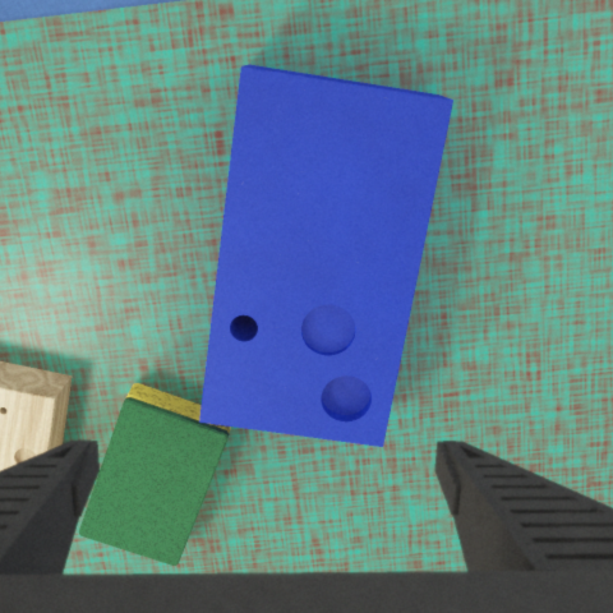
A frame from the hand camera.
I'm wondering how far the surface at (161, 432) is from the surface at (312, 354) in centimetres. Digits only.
10

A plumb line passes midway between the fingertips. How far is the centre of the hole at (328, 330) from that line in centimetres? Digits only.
7

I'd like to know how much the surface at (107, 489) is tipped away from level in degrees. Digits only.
0

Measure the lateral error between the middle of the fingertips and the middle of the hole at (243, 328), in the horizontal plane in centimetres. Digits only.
7

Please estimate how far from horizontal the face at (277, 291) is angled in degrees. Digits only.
0

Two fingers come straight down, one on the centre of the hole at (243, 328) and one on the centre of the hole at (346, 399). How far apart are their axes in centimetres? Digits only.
7

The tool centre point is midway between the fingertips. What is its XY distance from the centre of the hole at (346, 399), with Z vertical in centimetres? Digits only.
11

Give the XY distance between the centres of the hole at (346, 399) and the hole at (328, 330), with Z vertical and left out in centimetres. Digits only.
4

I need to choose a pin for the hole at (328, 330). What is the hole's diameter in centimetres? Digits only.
3

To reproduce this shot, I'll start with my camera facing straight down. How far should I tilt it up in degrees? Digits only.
18

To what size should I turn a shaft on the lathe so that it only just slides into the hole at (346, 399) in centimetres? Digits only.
3

